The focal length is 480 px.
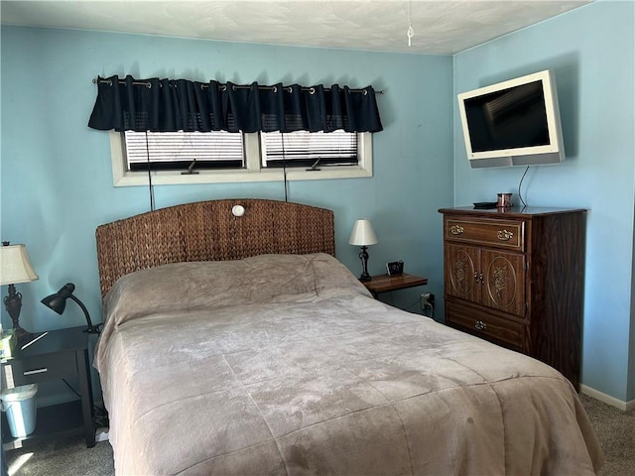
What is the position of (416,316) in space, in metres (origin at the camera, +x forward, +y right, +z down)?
(2.52, 0.52, 0.42)

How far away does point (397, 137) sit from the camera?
3.85 meters

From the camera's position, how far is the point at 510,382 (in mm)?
1686

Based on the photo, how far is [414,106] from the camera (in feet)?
12.7

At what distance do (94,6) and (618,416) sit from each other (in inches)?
147

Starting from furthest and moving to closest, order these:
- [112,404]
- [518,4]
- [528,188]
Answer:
[528,188], [518,4], [112,404]

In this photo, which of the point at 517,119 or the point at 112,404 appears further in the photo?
the point at 517,119

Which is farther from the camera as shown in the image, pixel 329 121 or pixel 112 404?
pixel 329 121

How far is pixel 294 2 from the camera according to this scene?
2.60 m

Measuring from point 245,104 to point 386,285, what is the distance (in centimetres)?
161

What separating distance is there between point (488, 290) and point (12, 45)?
10.7ft

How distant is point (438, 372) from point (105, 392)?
5.48 ft

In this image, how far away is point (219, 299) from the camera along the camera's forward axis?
9.15 ft

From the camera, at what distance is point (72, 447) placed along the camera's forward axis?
8.56 ft

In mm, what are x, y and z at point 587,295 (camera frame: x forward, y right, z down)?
(3023, 1711, 361)

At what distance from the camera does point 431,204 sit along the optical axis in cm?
405

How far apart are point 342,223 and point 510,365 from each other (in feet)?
6.82

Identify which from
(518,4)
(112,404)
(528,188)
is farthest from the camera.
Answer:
(528,188)

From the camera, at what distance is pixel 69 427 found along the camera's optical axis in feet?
8.48

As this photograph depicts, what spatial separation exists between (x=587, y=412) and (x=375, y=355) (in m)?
1.73

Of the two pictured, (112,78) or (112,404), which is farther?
(112,78)

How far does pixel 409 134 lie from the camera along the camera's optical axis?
3895 mm

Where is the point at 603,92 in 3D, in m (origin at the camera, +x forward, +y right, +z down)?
(2.82, 1.69, -0.86)
